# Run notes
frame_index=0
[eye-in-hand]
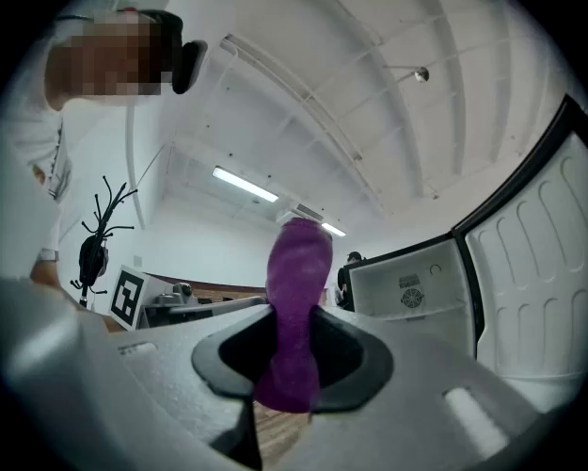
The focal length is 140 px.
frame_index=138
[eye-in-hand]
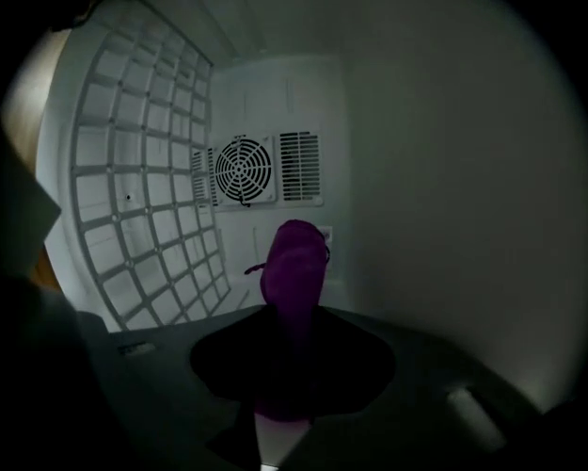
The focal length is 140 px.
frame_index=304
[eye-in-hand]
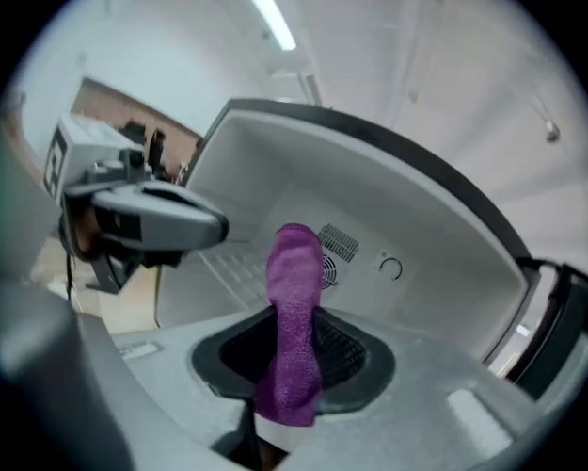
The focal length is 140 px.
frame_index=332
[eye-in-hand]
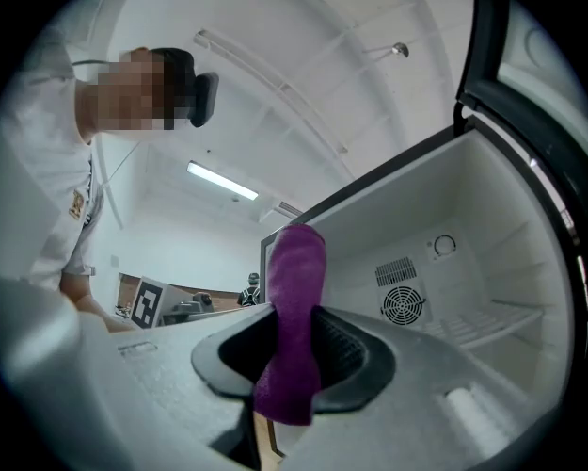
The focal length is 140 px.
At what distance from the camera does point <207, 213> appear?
about 334 centimeters

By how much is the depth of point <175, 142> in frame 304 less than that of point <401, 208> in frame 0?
173 centimeters

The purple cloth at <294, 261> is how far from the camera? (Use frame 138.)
about 11 centimeters

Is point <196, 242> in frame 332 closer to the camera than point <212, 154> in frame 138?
no

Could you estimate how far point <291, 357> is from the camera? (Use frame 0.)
about 9 centimeters

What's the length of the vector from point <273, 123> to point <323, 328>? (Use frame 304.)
about 18 centimeters

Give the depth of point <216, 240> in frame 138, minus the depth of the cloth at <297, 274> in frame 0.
10 centimeters

